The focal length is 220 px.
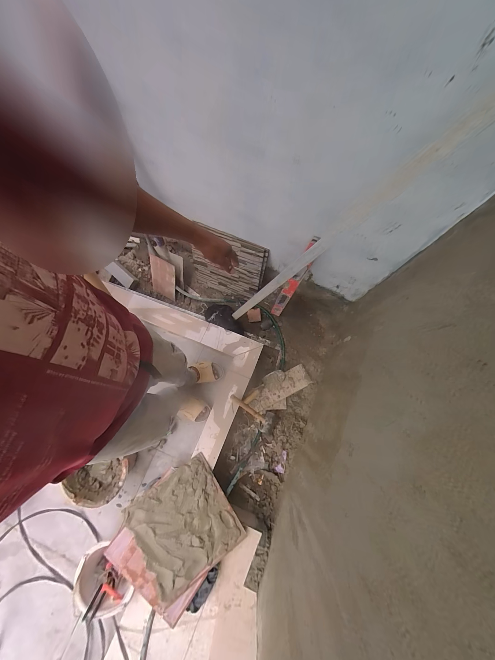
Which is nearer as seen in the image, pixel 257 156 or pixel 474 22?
pixel 474 22

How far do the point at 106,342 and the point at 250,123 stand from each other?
2.075 feet

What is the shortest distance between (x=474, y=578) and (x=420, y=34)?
2.340 ft

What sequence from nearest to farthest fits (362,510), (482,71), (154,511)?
(482,71), (362,510), (154,511)

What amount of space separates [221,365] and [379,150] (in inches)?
39.55

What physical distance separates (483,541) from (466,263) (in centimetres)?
49.9

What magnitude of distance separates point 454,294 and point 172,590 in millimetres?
1367

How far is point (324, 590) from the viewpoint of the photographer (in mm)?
512

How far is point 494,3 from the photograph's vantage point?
302 mm

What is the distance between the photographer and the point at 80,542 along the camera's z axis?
1069 millimetres

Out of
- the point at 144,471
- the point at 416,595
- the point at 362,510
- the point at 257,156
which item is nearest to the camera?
the point at 416,595

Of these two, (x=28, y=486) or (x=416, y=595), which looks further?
(x=416, y=595)

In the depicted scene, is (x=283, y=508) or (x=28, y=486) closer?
(x=28, y=486)

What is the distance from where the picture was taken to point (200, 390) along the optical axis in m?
1.17

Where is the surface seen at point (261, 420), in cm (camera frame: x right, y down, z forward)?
(7.6, 45.9, 112.9)

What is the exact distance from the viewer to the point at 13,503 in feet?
0.81

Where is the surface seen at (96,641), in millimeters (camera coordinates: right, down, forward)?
(-621, 1291, 937)

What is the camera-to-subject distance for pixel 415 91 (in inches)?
15.43

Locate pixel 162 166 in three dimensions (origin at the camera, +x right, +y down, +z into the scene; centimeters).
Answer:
(-30.1, -58.5, 80.9)

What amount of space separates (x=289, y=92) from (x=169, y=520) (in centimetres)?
142.3

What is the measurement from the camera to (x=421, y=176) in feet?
1.65

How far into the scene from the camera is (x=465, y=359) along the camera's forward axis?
392 mm

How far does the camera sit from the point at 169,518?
37.25 inches
